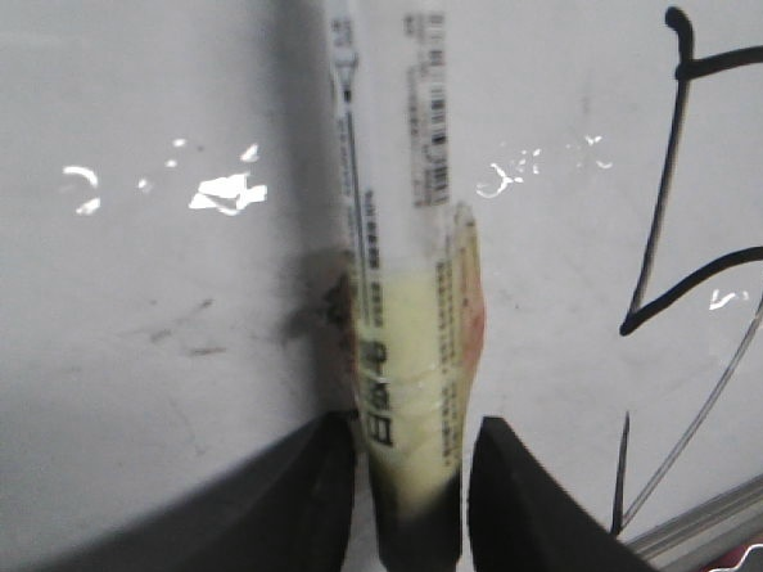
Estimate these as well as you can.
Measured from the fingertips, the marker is 4 cm away.
